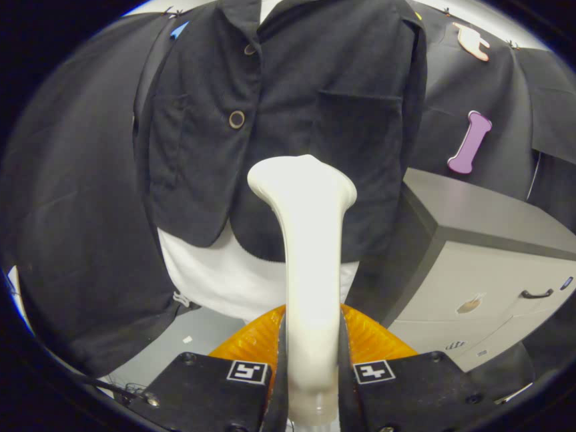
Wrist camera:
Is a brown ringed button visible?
yep
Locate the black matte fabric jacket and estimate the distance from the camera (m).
290,103, 0.22 m
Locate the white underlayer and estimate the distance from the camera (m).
216,278, 0.33 m
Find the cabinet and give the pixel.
484,264
